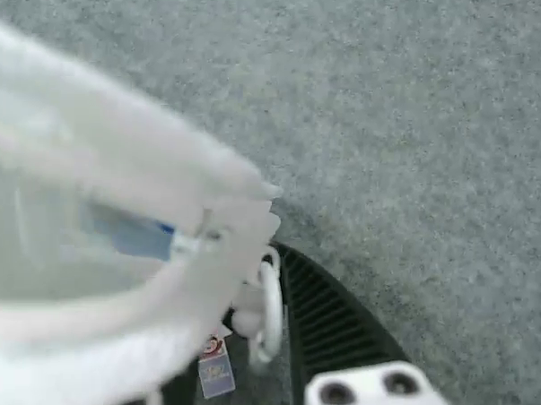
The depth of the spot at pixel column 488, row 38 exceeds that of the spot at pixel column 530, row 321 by 60 mm.
